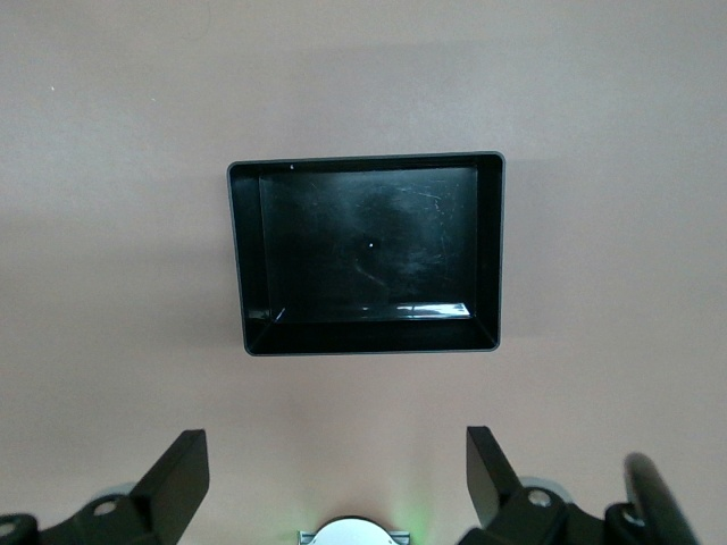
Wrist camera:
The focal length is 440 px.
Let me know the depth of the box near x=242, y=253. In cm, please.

Somewhere near 54.4 centimetres.

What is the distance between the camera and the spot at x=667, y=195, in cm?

Depth: 58.5 centimetres.

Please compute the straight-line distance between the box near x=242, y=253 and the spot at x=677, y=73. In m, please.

Roughly 0.593 metres.

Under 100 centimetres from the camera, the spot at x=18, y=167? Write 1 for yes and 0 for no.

1

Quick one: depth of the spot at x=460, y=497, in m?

The spot at x=460, y=497 sits about 0.704 metres away.

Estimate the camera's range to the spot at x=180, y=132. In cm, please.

59.6 centimetres from the camera.

